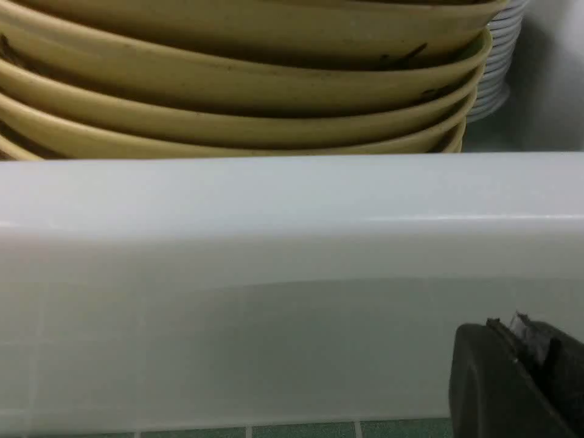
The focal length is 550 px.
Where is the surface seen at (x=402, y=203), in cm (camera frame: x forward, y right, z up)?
(12.8, 2.6, 0.4)

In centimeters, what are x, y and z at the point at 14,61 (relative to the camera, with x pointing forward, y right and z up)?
(16.1, -8.0, 4.6)

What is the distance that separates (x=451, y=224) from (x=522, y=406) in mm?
49

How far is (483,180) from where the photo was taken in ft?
0.441

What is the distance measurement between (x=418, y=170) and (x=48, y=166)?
0.294 feet

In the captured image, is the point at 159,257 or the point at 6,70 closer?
the point at 159,257

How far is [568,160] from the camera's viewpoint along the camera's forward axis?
5.55 inches

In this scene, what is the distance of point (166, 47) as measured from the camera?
142mm

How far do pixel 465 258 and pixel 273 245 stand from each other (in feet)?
0.154

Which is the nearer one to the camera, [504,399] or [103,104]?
[504,399]

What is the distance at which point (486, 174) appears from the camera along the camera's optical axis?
0.445ft

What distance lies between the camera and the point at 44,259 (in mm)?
123

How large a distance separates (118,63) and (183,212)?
51 mm

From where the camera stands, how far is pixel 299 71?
5.79 inches

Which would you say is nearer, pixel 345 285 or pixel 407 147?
pixel 345 285

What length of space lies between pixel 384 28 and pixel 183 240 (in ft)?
0.264

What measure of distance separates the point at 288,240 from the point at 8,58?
104 mm

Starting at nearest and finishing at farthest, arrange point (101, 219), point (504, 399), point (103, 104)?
point (504, 399) → point (101, 219) → point (103, 104)

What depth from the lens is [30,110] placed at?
162 mm

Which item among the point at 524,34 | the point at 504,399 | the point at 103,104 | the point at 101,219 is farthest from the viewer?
the point at 524,34

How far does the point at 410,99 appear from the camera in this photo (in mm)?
175

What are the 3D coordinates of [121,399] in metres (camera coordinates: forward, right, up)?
(0.192, -0.059, -0.063)

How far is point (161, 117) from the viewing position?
0.151m
